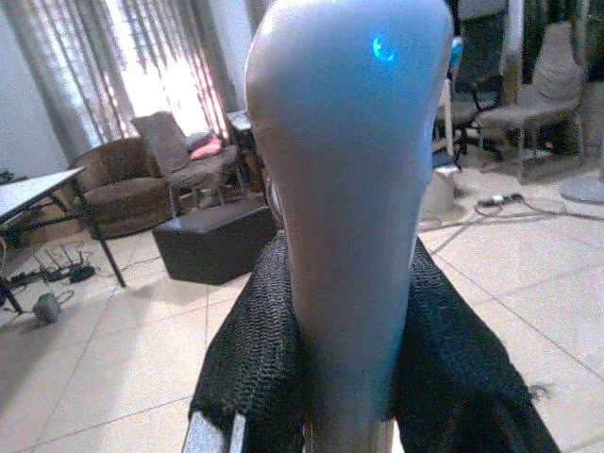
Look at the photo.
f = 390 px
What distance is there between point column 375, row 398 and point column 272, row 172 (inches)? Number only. 1.7
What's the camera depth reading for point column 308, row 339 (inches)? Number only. 2.5
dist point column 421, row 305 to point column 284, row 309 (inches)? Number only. 0.9
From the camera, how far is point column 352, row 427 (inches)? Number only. 2.8
